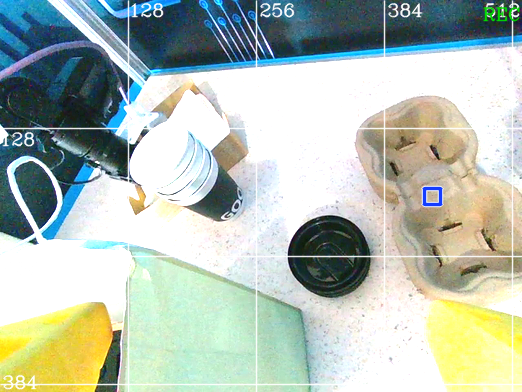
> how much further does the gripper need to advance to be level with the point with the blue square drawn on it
199 millimeters
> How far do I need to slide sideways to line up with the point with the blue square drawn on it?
156 millimeters right
